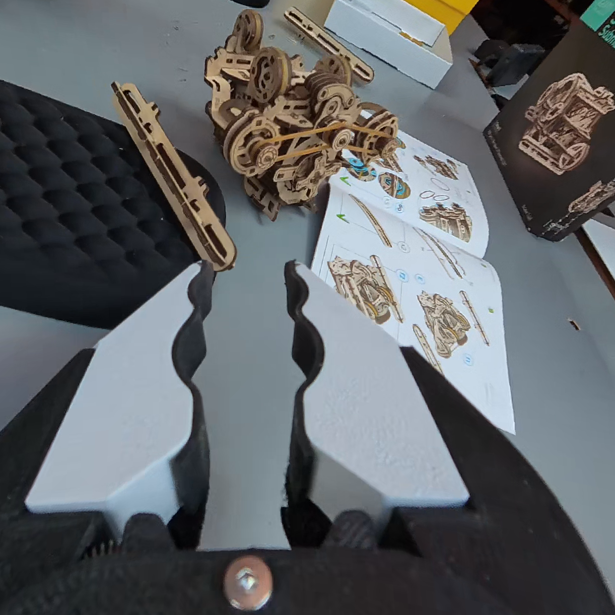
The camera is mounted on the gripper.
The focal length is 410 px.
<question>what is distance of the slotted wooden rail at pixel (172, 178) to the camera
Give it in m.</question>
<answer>Roughly 0.190 metres.</answer>
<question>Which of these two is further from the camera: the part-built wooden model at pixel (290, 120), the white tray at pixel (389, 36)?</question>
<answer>I'd go with the white tray.</answer>
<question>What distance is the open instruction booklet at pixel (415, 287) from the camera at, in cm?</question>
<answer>About 27.5 centimetres from the camera.</answer>
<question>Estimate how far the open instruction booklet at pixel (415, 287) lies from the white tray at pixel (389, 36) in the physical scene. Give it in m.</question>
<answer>Straight line: 0.402 metres.</answer>
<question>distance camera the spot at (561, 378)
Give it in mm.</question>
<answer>Estimated at 304 millimetres.</answer>
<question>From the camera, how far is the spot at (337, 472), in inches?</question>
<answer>Depth: 2.7 inches.</answer>
